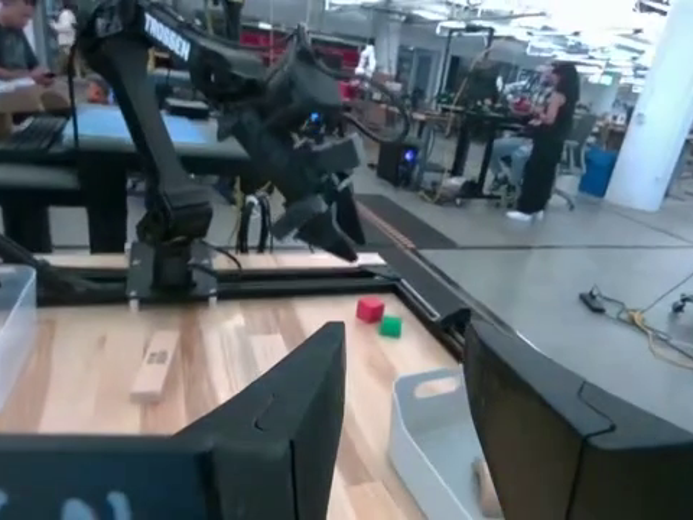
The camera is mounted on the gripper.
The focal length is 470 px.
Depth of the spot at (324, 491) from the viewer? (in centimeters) Around 8.1 cm.
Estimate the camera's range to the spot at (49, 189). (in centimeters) Around 94.3 cm.
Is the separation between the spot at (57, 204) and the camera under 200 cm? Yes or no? Yes.
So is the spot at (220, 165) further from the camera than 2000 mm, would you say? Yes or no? No.
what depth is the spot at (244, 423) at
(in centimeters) Around 6.1 cm.
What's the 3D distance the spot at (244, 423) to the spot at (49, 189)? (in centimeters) Around 106.6 cm.
